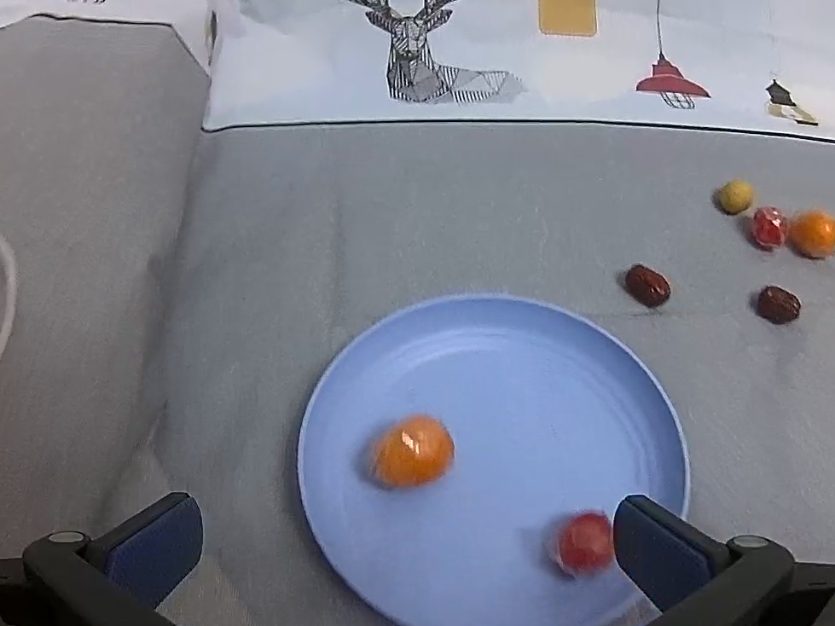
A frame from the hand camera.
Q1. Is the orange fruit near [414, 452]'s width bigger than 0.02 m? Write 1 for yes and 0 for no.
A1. 1

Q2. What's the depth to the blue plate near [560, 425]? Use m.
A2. 0.335 m.

